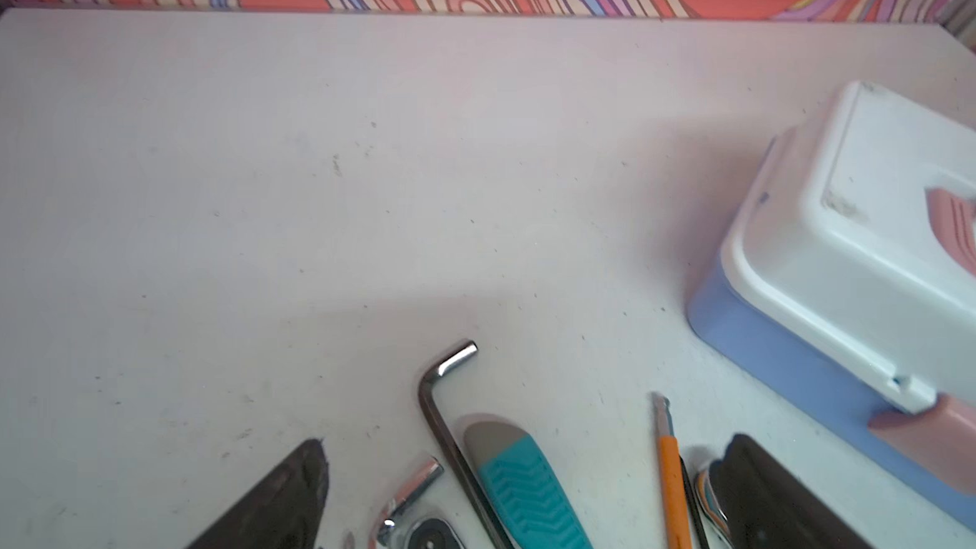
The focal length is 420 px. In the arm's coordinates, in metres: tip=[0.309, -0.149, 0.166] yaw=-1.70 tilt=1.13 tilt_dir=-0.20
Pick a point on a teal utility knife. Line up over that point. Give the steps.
Teal utility knife: pixel (534, 506)
Where the gripper would land: (476, 529)
Gap right in the picture ≈ 0.028 m
Gap up in the picture ≈ 0.008 m
Picture right, in the arm's axes = (cos(yaw), sin(yaw)) = (cos(-1.70), sin(-1.70)) = (-0.129, -0.992)
Picture up, in the arm's axes = (-sin(yaw), cos(yaw)) = (0.992, -0.129)
Move = gap right × picture right + gap up × picture up = 0.028 × (-0.129, -0.992) + 0.008 × (0.992, -0.129) = (0.004, -0.029) m
Target = tip + move = (0.309, -0.149) + (0.004, -0.029) = (0.313, -0.178) m
Length of the move = √(0.004² + (-0.029)²) = 0.029 m
Lined up to begin with (within 0.02 m)? 0.029 ≥ 0.02, so no
